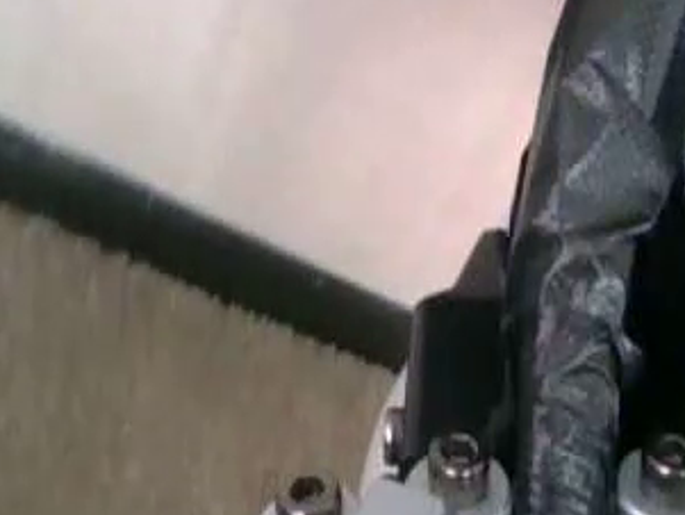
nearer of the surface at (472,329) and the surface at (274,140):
the surface at (472,329)
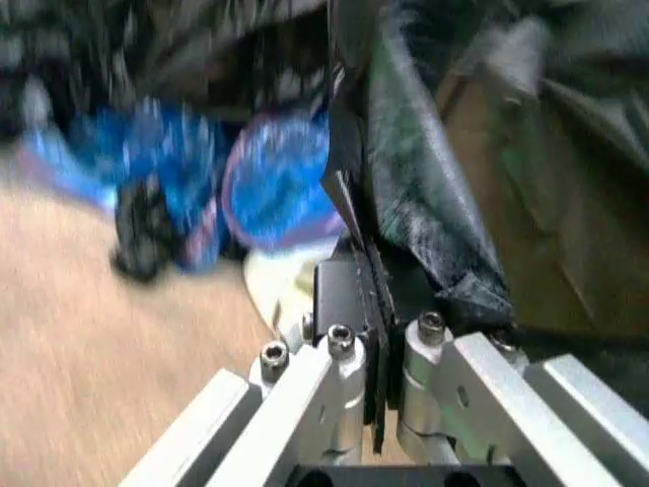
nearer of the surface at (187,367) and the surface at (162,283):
the surface at (187,367)
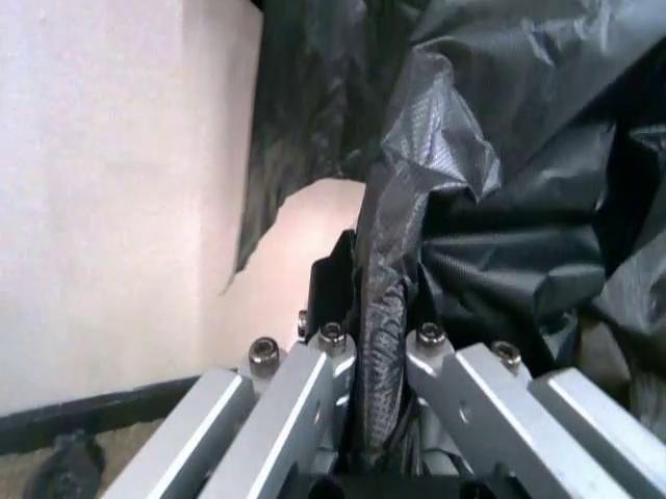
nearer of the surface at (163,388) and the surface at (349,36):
the surface at (349,36)
